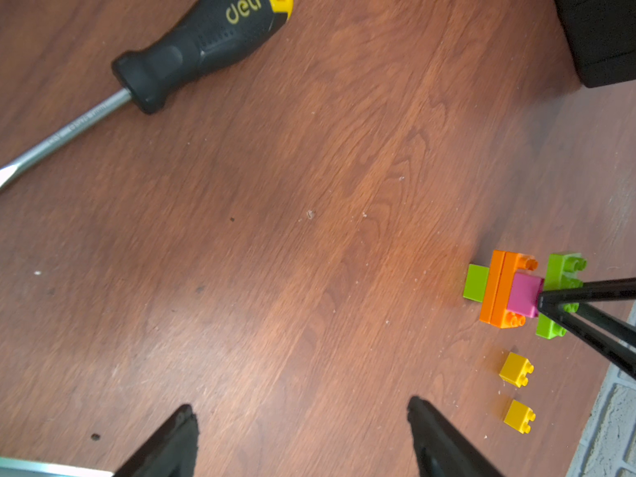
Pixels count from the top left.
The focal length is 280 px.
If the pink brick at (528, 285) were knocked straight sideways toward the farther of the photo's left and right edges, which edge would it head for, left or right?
left
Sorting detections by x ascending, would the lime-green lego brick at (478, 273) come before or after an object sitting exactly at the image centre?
after
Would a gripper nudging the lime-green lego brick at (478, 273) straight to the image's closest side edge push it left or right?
right
